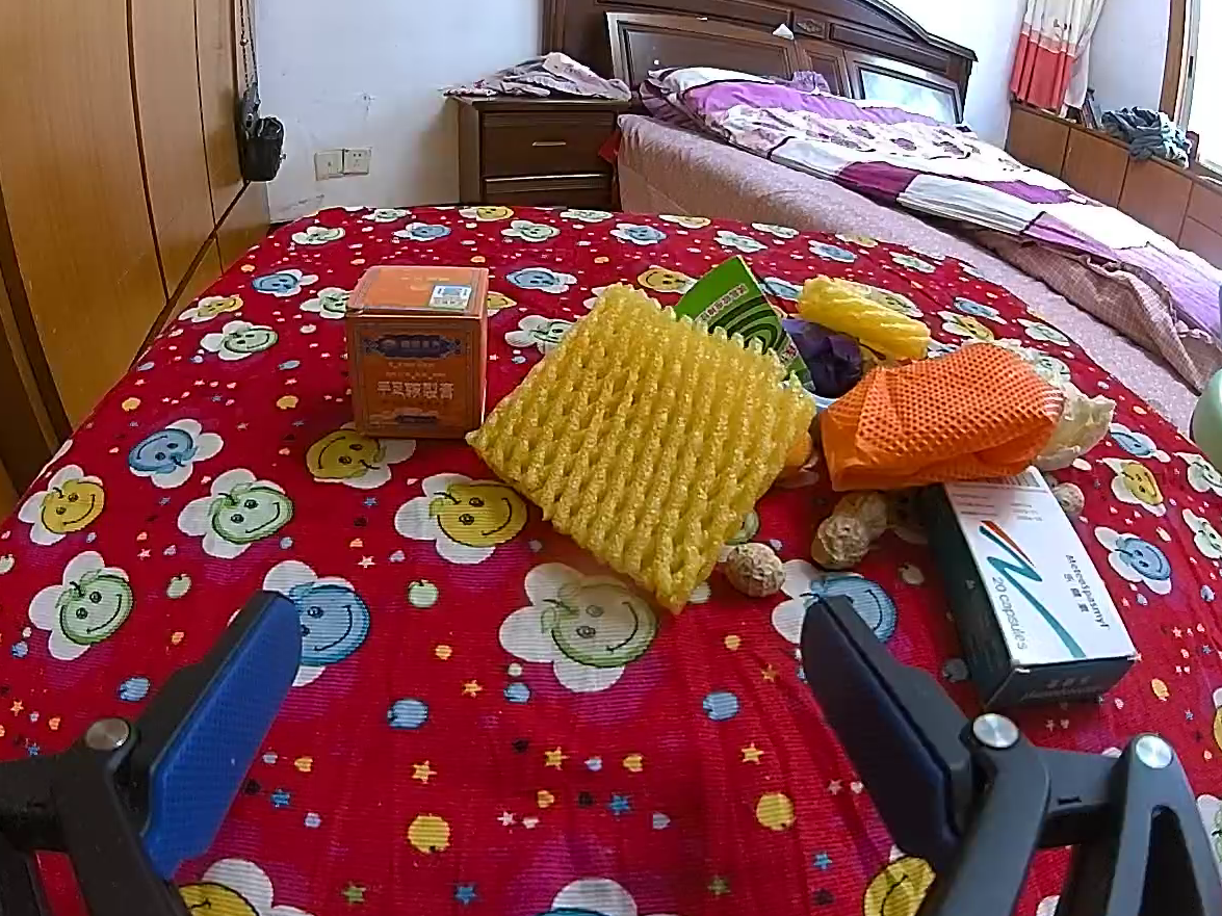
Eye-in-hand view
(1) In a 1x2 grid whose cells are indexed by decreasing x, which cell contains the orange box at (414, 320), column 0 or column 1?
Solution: column 1
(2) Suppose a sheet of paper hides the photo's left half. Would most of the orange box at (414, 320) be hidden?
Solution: yes
